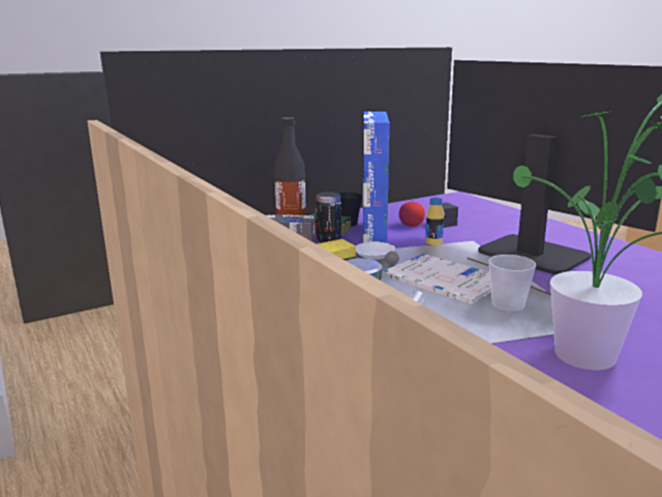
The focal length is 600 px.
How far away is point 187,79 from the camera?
1.530 meters

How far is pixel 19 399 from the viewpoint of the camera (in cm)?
231.1

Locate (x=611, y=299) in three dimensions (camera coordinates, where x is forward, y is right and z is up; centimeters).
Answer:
(87.7, 41.6, -7.6)

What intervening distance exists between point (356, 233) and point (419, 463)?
3.835 ft

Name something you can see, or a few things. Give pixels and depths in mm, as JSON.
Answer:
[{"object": "bowl", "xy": [373, 250], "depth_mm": 1431}, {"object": "bottle", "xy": [290, 174], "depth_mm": 1474}, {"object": "monitor", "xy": [557, 143], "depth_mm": 1290}, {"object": "jar", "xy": [328, 216], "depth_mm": 1475}]

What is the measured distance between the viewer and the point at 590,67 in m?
1.201

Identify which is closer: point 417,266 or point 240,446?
point 240,446

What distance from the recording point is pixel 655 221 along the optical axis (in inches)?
46.31

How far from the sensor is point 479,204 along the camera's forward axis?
1836 mm

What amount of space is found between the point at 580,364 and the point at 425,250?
57.1 centimetres

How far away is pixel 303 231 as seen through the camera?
1.419m

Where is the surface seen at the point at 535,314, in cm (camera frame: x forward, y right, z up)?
(110.1, 37.8, -12.2)

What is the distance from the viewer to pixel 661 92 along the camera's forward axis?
1114mm

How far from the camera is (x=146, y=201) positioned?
1.012 meters

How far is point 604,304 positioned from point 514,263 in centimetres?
29.7

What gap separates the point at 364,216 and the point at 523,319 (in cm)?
49.1

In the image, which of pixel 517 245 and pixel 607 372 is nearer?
pixel 607 372

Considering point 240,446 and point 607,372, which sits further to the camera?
point 607,372
